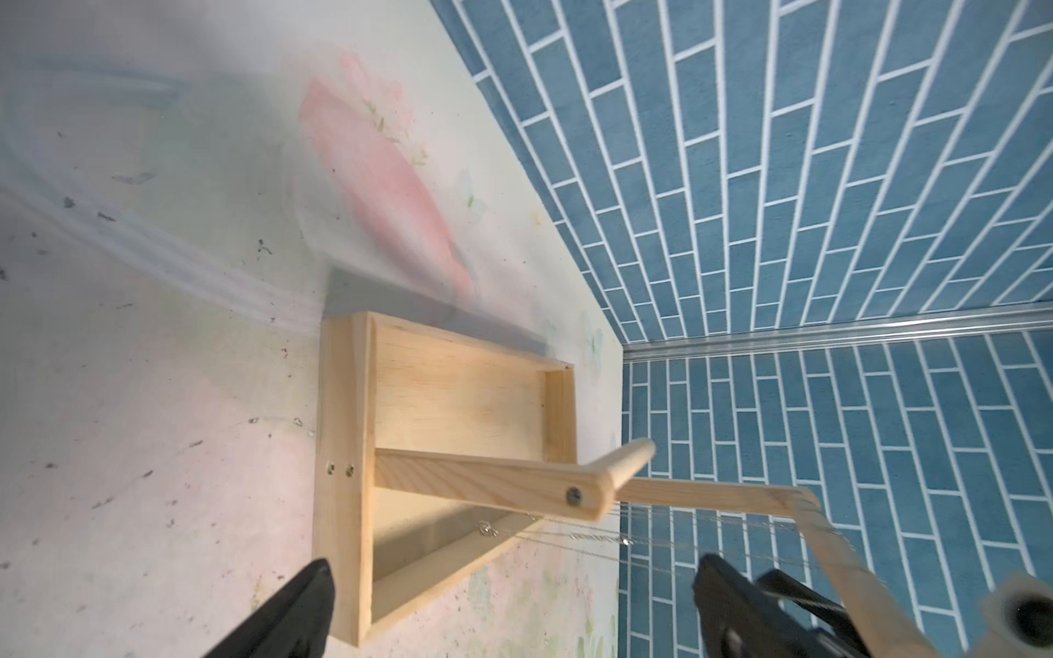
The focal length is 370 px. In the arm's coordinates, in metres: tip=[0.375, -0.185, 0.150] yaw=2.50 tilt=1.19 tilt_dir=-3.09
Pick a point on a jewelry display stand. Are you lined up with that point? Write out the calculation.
Jewelry display stand: at (456, 398)
Spot straight below the gripper: (224, 505)
Gap right in the image ≈ 0.156 m
Gap up in the image ≈ 0.049 m
Image right, in the arm's axes = (cos(yaw), sin(yaw)) = (cos(2.50), sin(2.50)) = (-0.801, 0.598)
Image up, in the arm's axes = (-sin(yaw), cos(yaw)) = (-0.598, -0.801)
Move = gap right × image right + gap up × image up = 0.156 × (-0.801, 0.598) + 0.049 × (-0.598, -0.801) = (-0.154, 0.054) m
New position = tip + move = (0.375, -0.185) + (-0.154, 0.054) = (0.221, -0.131) m
Length of the move = √((-0.154)² + 0.054²) = 0.163 m
Lined up (within 0.02 m)? 0.163 ≥ 0.02, so no
